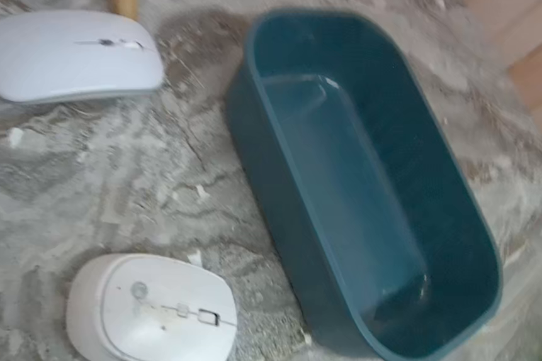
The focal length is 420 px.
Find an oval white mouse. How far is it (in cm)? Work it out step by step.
Position in the image: (150, 313)
Endpoints: (66, 308), (237, 316)
Span in pixels = sqrt((237 - 66)^2 + (316 - 308)^2) = 171 px
Real span: about 9.5 cm
Depth = focal length * real span / span in pixels = 420 * 9.5 / 171 = 23.3 cm
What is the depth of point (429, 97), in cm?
47.6
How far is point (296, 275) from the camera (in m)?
0.285
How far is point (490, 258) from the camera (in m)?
0.328
